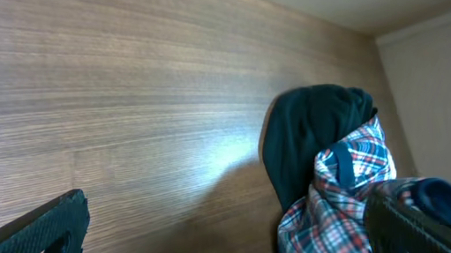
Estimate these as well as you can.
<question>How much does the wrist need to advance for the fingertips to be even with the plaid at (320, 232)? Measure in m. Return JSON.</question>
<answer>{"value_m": 0.19}</answer>
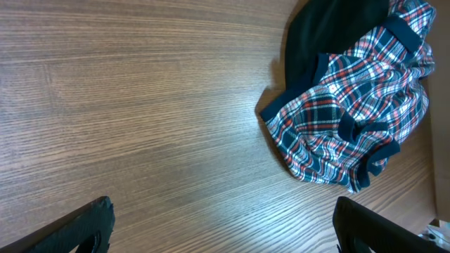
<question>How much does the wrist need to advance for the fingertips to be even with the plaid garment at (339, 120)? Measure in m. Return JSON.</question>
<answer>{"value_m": 0.23}</answer>
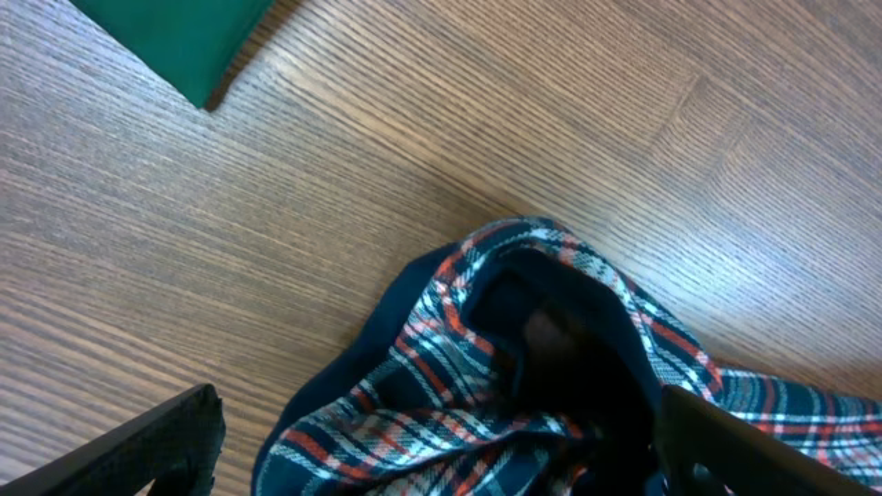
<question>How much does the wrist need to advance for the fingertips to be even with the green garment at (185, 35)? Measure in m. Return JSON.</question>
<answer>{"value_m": 0.09}</answer>
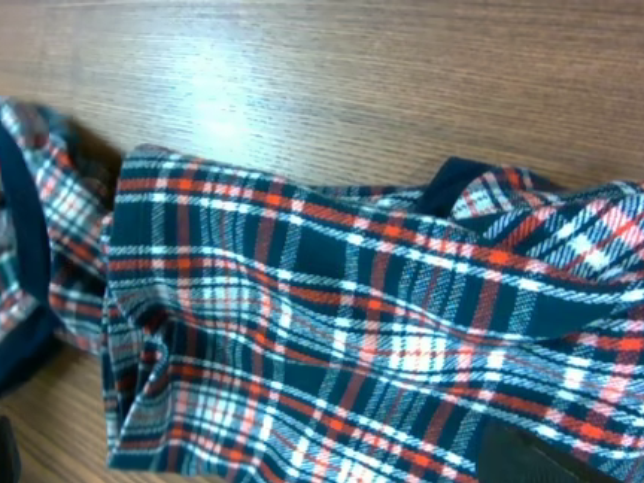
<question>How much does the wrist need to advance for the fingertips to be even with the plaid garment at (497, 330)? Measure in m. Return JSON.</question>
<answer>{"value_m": 0.08}</answer>
